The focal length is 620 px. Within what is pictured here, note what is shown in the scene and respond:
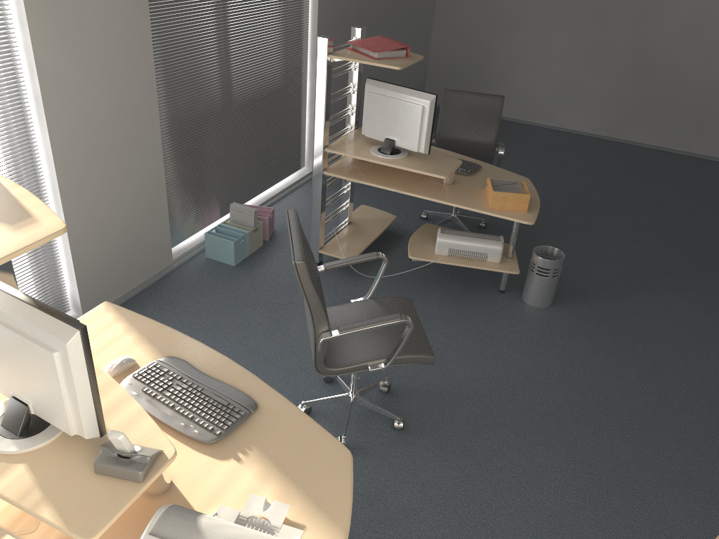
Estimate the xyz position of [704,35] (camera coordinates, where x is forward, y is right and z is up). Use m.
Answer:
(6.71, 3.72, 2.52)

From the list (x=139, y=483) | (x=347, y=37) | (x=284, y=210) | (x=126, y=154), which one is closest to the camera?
(x=139, y=483)

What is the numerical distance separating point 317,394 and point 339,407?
15 cm

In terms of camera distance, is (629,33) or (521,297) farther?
(629,33)

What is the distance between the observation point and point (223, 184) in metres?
4.73

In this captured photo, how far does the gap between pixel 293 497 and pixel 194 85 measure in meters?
3.09

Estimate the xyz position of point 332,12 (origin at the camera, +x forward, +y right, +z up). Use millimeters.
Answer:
(5413, -235, 2231)

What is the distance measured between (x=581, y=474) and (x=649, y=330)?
150 cm

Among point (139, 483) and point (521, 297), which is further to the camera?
point (521, 297)

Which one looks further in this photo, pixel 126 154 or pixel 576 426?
pixel 126 154

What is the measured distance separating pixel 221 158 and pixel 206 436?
2995 millimetres

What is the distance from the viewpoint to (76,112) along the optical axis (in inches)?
127

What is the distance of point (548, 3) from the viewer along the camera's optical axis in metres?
7.22

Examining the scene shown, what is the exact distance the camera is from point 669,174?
6659 mm

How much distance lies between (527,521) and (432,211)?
2940 millimetres

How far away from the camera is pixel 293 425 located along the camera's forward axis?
2107mm

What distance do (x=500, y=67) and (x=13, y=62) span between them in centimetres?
611

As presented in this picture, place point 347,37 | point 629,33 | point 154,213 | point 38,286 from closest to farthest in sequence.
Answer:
point 38,286 < point 154,213 < point 347,37 < point 629,33

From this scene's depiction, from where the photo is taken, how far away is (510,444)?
3.10 meters

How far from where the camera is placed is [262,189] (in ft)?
17.4

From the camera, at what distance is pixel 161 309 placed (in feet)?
12.7

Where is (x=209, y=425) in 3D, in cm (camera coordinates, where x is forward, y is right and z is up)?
(204, -49, -51)

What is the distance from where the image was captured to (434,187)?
13.1ft
